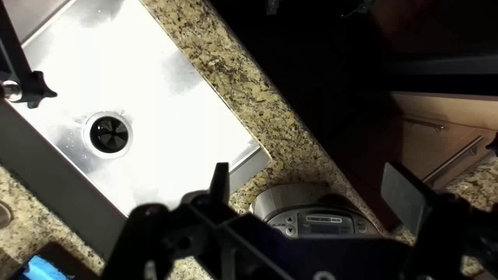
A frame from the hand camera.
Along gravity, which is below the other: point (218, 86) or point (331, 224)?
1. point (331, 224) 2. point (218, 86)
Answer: 2.
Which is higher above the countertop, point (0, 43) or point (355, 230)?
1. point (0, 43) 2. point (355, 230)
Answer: 1.
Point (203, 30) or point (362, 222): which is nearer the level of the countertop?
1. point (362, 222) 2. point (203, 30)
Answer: 2.
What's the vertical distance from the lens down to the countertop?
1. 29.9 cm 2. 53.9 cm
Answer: 2.
